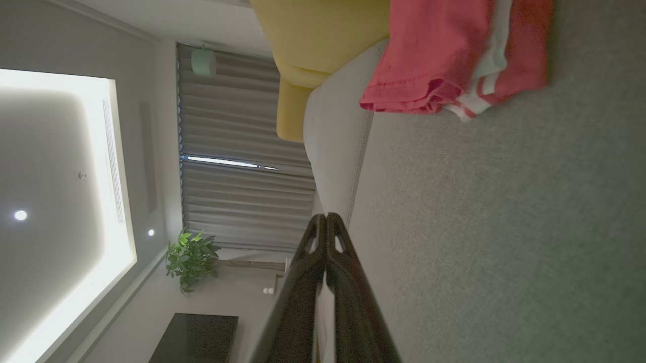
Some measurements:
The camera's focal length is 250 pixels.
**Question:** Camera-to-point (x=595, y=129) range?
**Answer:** 0.10 m

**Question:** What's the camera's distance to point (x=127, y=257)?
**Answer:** 2.90 m

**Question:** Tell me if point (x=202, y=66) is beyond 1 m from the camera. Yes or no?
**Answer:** yes

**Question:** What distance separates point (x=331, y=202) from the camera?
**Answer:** 0.73 m

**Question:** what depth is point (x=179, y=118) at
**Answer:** 3.38 m

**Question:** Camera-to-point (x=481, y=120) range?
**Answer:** 0.16 m

